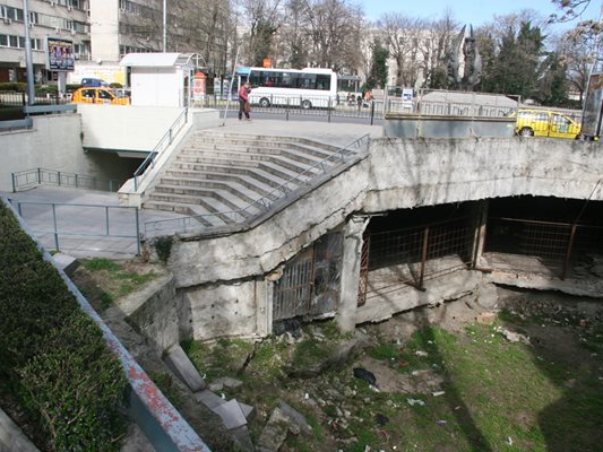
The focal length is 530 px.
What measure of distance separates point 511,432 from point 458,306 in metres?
5.14

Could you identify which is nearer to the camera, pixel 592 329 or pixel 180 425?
pixel 180 425

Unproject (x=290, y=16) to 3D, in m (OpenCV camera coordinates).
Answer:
(-1.16, -21.44, 54.11)

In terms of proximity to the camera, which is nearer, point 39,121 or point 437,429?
point 437,429

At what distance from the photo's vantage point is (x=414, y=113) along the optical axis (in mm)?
12016

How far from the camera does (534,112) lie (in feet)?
62.9

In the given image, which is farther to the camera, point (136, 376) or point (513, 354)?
point (513, 354)

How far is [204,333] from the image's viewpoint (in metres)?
9.75

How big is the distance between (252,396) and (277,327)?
231 centimetres

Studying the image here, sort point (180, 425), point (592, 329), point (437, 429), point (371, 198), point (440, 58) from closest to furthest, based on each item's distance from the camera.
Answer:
point (180, 425), point (437, 429), point (371, 198), point (592, 329), point (440, 58)

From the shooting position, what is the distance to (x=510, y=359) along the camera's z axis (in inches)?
455

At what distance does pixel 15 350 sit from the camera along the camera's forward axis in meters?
4.12

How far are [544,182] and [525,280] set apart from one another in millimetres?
2772

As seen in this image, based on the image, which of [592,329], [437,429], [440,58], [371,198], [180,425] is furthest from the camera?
[440,58]

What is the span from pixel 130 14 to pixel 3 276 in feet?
177

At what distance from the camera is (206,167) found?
13885mm

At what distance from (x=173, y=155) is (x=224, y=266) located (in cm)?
595

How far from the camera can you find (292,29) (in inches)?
2144

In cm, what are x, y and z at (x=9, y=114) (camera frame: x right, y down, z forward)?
(-822, -314, 1483)

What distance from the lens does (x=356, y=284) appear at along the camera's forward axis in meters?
11.7

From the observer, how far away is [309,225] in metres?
10.3

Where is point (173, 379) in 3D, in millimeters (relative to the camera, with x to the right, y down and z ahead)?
(-1480, 1774, 6116)

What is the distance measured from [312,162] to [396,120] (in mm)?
2148
